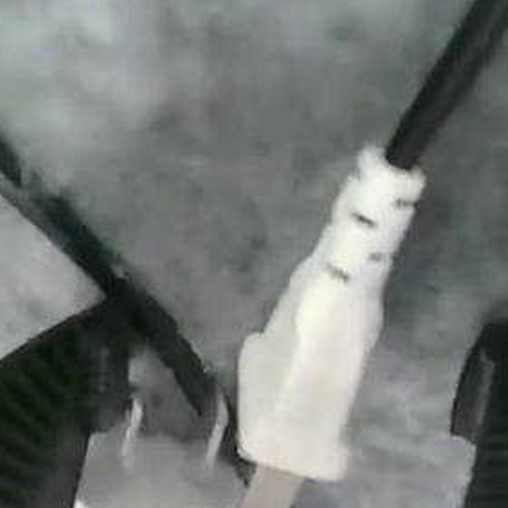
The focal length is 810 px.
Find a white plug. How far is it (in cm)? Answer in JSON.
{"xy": [301, 368], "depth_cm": 11.2}
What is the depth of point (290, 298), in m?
0.113
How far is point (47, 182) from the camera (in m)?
0.108
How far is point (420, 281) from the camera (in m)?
0.116
